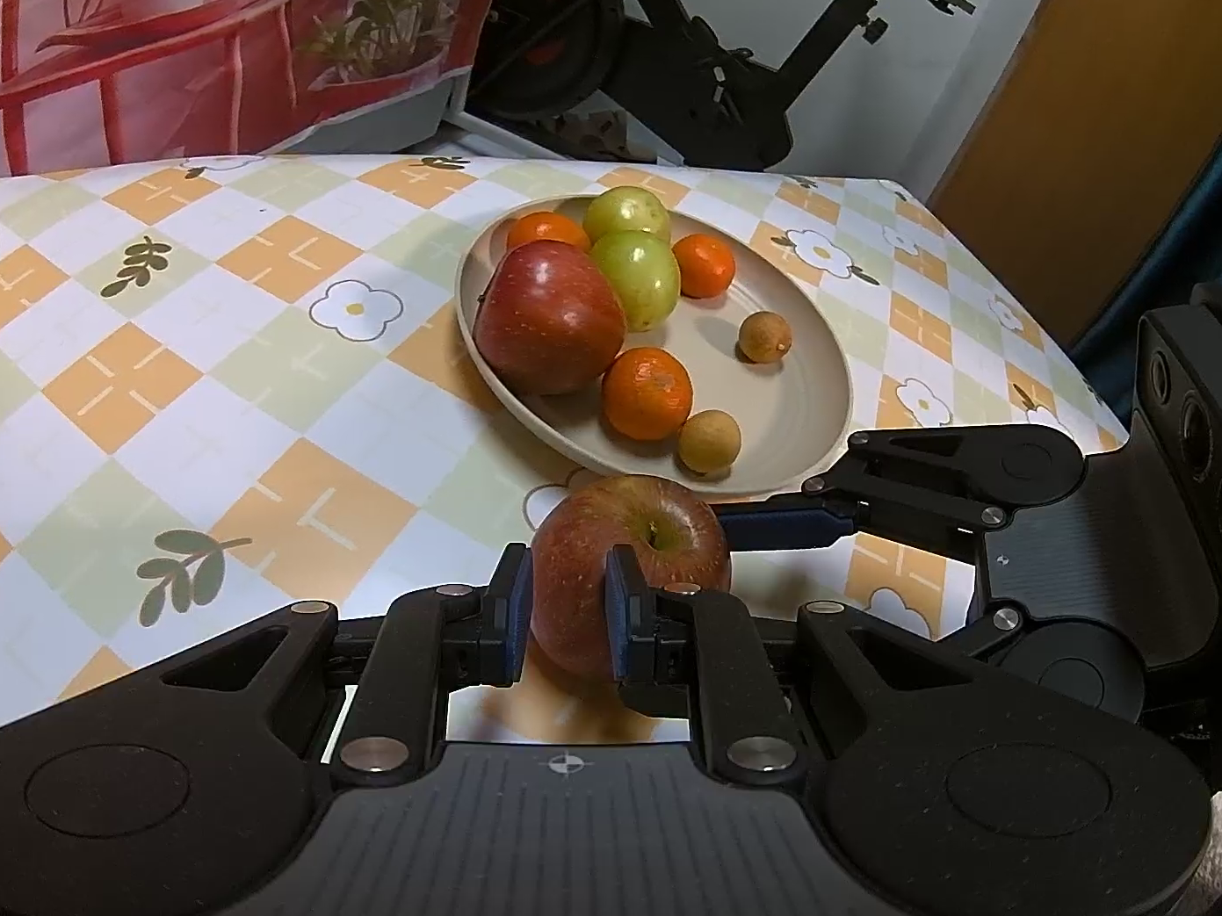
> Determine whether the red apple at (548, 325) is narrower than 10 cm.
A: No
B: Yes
B
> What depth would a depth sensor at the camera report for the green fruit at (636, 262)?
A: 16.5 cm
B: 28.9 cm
B
